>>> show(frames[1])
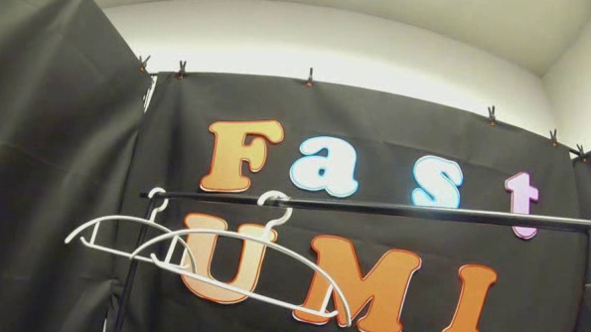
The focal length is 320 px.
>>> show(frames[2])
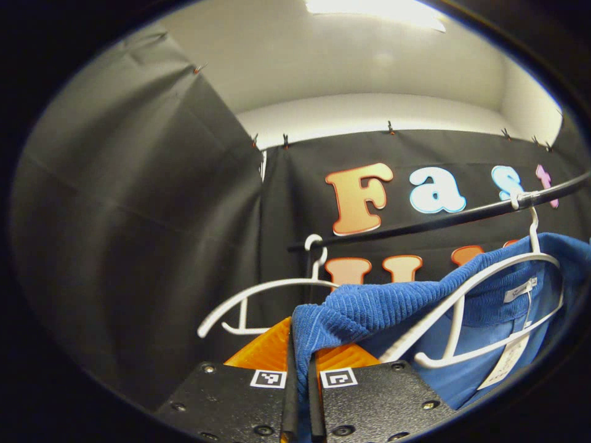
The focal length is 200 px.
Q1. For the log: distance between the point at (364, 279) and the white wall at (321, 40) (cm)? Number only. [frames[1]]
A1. 171.0

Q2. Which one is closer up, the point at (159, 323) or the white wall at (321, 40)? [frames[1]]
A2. point at (159, 323)

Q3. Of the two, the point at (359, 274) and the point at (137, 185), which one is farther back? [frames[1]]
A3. point at (137, 185)

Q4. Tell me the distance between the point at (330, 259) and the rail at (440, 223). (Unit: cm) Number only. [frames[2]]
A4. 49.0

